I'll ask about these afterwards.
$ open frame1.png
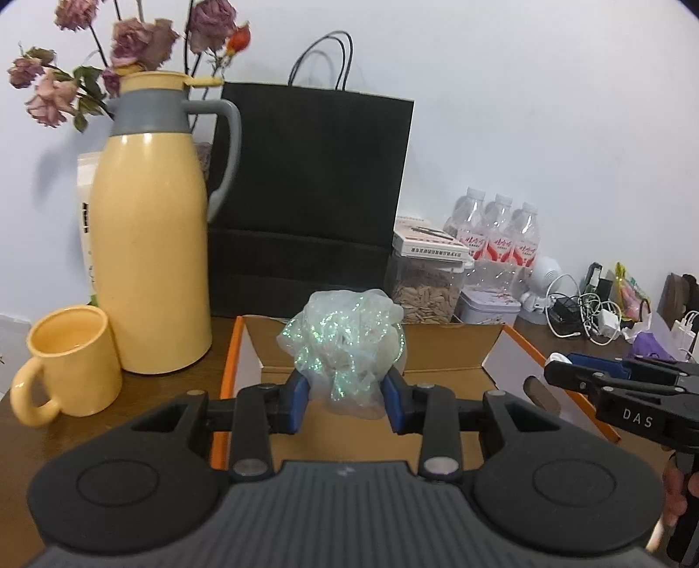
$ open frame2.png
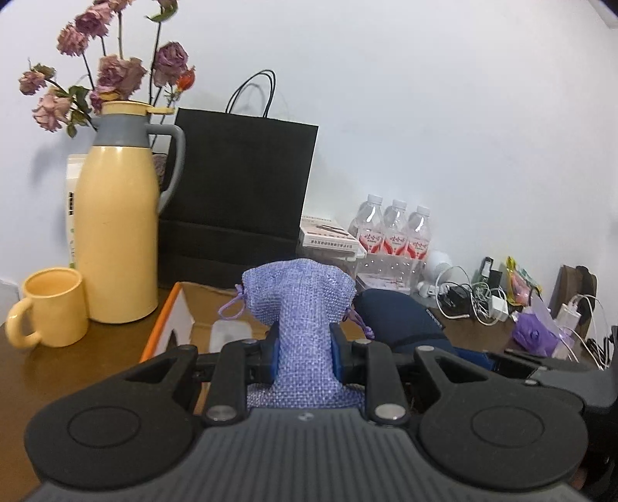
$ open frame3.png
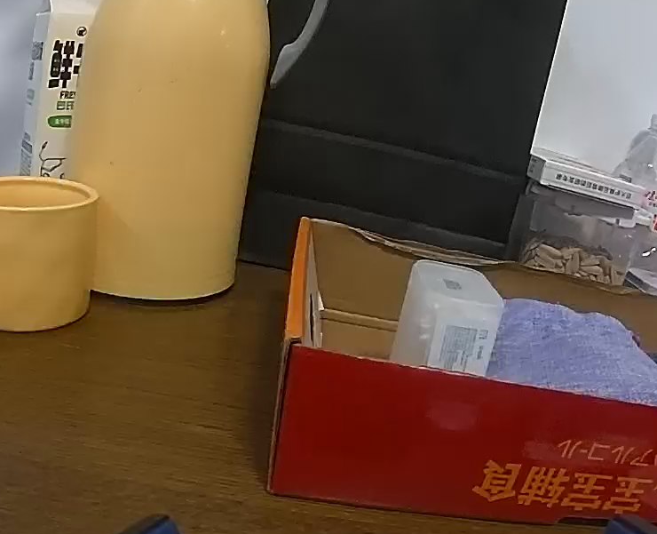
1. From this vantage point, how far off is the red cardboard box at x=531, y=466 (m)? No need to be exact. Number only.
0.26
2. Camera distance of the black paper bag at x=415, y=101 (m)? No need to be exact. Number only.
0.57
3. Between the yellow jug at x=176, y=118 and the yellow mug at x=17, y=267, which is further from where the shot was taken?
yellow jug
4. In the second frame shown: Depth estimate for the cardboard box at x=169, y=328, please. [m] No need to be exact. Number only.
0.30
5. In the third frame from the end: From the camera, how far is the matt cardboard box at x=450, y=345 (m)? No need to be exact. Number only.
0.39
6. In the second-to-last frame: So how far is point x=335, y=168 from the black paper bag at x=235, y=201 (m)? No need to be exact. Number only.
0.24
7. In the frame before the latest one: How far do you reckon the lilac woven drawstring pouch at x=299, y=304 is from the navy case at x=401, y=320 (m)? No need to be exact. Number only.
0.10
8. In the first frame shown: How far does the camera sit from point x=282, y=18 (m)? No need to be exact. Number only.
0.38
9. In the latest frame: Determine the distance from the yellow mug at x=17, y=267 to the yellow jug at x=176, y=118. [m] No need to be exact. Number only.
0.14
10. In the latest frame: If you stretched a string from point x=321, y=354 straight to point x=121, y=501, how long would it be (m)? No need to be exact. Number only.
0.10
